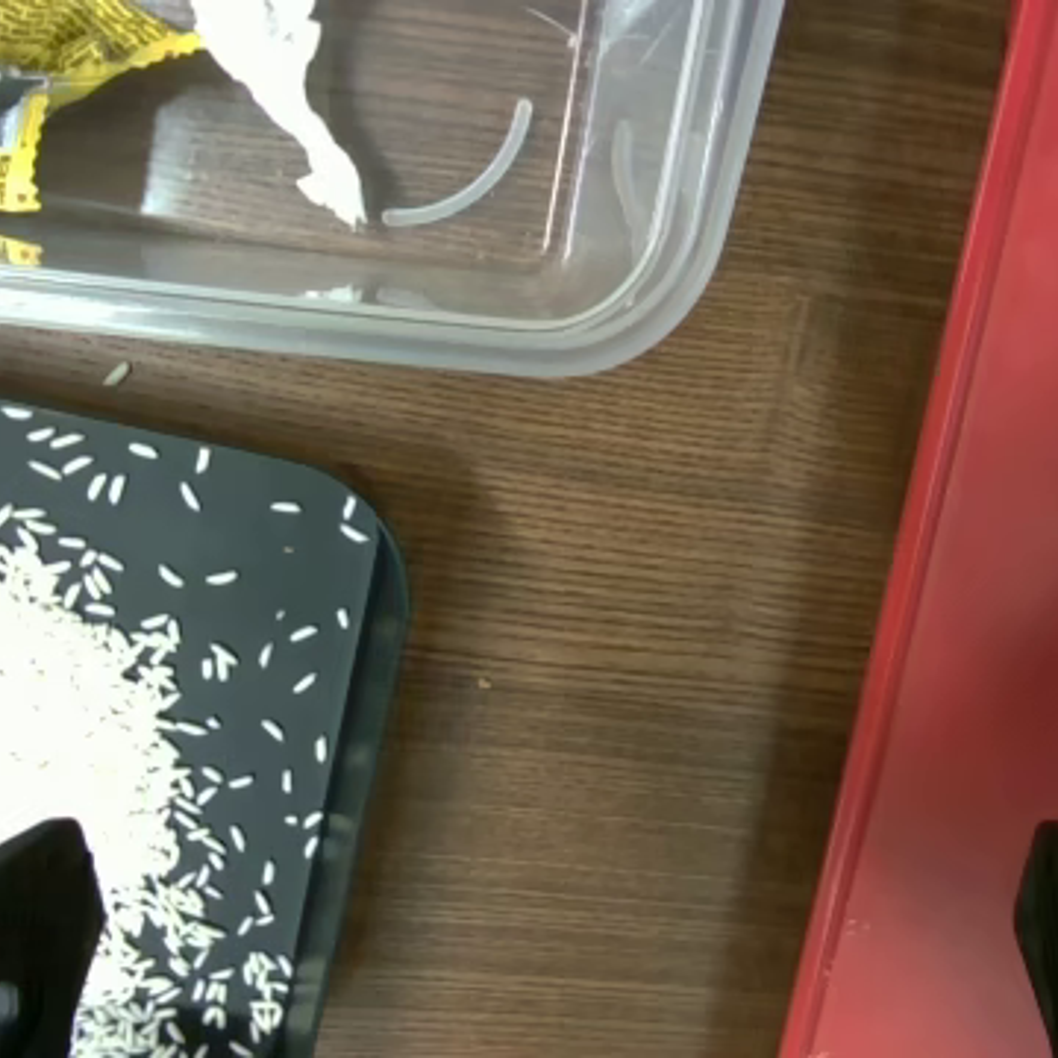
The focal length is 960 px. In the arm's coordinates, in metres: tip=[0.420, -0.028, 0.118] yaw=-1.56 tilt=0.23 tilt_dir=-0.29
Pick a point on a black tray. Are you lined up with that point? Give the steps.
Black tray: pixel (312, 559)
Spot straight below the gripper: (522, 550)
Error right in the image ≈ -0.047 m
Error up in the image ≈ 0.000 m
Image right, in the arm's axes = (cos(yaw), sin(yaw)) = (cos(-1.56), sin(-1.56)) = (0.011, -1.000)
Image up, in the arm's axes = (-sin(yaw), cos(yaw)) = (1.000, 0.011)
Move = error right × image right + error up × image up = -0.047 × (0.011, -1.000) + 0.000 × (1.000, 0.011) = (-0.001, 0.047) m
Goal = tip + move = (0.420, -0.028) + (-0.001, 0.047) = (0.419, 0.019) m
Length of the move = √((-0.001)² + 0.047²) = 0.047 m
Lined up (within 0.02 m)? 0.047 ≥ 0.02, so no
